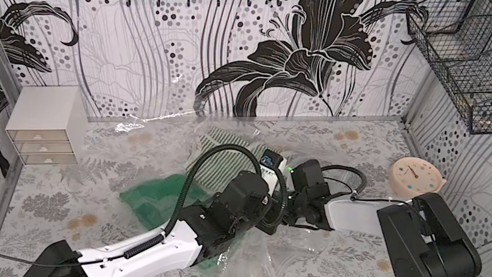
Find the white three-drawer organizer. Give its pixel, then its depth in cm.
(46, 124), 102.5 cm
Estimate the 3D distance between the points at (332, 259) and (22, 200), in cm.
79.4
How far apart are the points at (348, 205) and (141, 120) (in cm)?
70.3
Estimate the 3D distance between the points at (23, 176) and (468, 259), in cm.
101.5
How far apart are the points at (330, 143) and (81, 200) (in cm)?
71.7
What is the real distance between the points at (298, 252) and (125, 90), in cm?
66.1
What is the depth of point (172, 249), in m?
0.552
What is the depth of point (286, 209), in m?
0.898
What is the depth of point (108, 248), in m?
0.512
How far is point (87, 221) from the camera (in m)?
1.012
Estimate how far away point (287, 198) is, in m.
0.900
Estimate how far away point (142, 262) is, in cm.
51.8
